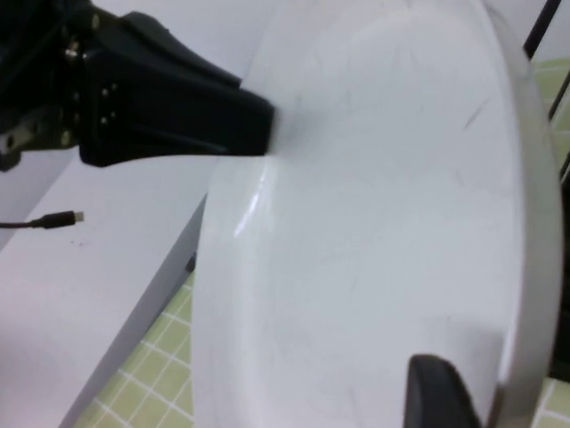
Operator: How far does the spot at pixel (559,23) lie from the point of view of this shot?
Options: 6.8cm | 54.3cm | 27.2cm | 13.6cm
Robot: 54.3cm
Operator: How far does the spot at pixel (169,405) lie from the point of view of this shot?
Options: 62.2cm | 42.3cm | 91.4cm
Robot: 62.2cm
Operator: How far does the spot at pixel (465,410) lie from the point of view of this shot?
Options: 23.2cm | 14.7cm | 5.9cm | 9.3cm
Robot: 9.3cm
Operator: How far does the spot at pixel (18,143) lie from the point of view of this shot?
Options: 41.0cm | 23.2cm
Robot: 23.2cm
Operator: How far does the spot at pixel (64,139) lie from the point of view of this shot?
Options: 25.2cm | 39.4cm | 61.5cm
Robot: 25.2cm
